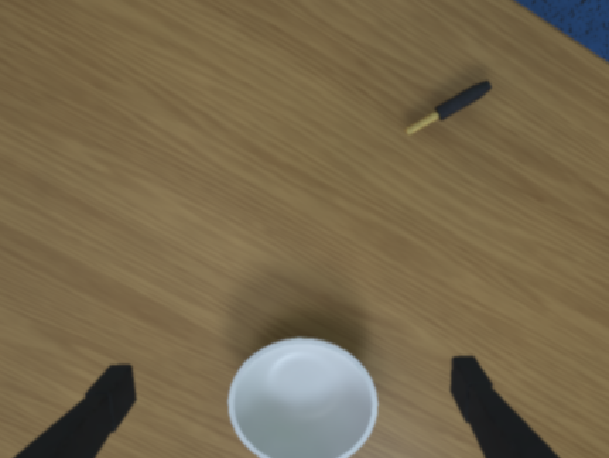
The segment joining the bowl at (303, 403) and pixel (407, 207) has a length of 13 centimetres.
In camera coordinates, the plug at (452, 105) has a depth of 22 centimetres.
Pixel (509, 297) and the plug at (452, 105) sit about 11 centimetres from each other.
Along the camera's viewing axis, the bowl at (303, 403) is 27 centimetres out.
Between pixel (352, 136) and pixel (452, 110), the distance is 5 centimetres.
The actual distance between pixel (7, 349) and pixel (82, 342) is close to 4 centimetres.
